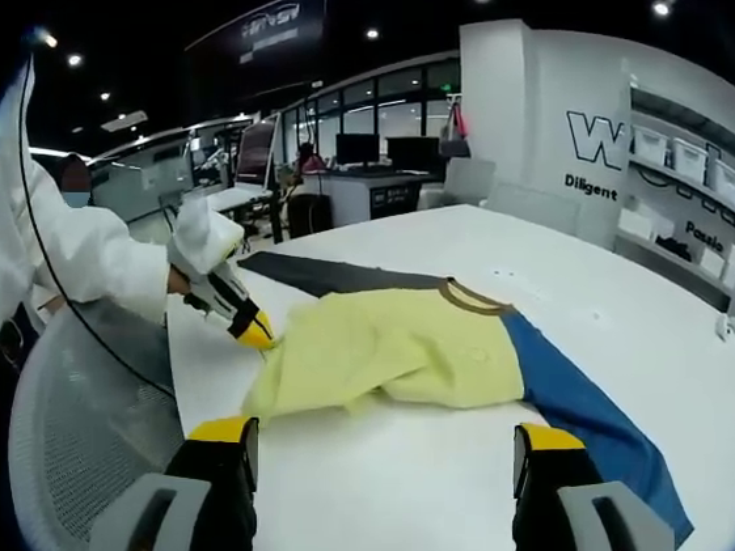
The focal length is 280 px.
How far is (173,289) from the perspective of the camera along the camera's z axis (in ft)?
0.861

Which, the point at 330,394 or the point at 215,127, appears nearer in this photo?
the point at 330,394

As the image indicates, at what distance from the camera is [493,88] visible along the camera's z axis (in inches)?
76.98

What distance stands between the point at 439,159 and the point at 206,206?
9.147 feet

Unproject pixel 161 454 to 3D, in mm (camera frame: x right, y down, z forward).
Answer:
(-213, 175, 177)

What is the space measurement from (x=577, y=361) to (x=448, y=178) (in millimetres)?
2366

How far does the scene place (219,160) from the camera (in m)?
3.675

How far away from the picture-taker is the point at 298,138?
5.276 meters

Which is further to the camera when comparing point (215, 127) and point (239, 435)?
point (215, 127)

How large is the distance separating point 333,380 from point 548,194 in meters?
1.153

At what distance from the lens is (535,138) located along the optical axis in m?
2.008

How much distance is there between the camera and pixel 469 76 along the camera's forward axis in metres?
2.071

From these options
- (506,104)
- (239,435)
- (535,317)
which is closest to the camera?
(239,435)

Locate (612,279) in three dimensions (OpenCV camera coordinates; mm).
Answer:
(631, -7, 507)

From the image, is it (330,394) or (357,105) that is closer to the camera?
(330,394)

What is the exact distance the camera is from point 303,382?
0.787 feet

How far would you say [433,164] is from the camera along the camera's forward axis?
2830 millimetres

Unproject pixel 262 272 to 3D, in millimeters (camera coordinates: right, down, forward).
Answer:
(-221, -8, 555)

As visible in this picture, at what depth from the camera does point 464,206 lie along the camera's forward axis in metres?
1.149

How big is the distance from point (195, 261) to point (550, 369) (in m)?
0.430

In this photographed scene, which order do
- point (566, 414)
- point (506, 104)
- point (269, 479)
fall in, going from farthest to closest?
point (506, 104) > point (566, 414) > point (269, 479)

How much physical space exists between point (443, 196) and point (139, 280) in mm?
2478

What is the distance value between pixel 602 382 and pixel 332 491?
34.2 cm
